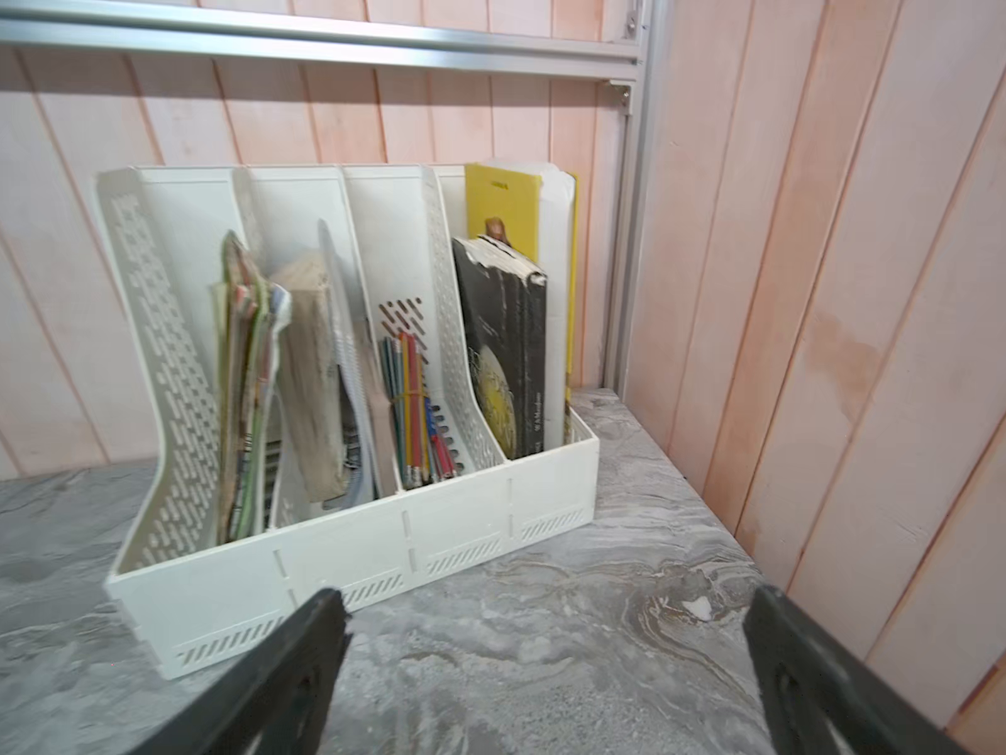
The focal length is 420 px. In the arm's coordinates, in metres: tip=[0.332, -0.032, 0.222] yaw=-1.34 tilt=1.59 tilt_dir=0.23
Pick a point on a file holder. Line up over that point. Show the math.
File holder: pixel (362, 556)
Spot straight below the gripper: below the image
Error right in the image ≈ -0.133 m
Error up in the image ≈ 0.145 m
Image right, in the arm's axes = (cos(yaw), sin(yaw)) = (cos(-1.34), sin(-1.34)) = (0.229, -0.973)
Image up, in the arm's axes = (-sin(yaw), cos(yaw)) = (0.973, 0.229)
Move = error right × image right + error up × image up = -0.133 × (0.229, -0.973) + 0.145 × (0.973, 0.229) = (0.111, 0.163) m
New position = tip + move = (0.332, -0.032) + (0.111, 0.163) = (0.443, 0.131) m
Distance to move = √(0.111² + 0.163²) = 0.197 m
Lined up already (within 0.02 m)? 0.197 ≥ 0.02, so no
